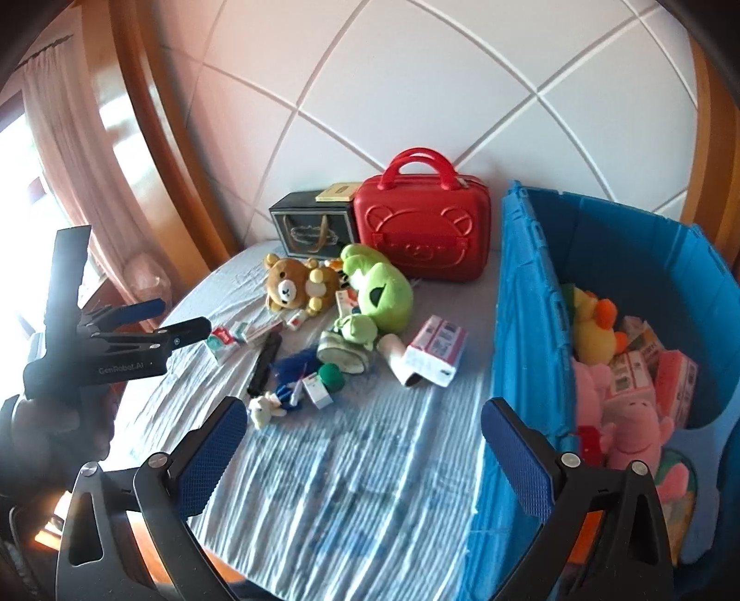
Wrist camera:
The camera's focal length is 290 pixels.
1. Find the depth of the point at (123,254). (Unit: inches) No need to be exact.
50 inches
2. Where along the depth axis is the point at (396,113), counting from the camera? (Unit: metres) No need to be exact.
0.55 metres
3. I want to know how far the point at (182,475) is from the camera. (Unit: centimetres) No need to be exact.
6 centimetres
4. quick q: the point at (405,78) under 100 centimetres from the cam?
yes
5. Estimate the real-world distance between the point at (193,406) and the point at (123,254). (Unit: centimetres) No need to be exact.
144 centimetres
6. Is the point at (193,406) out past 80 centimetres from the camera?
no
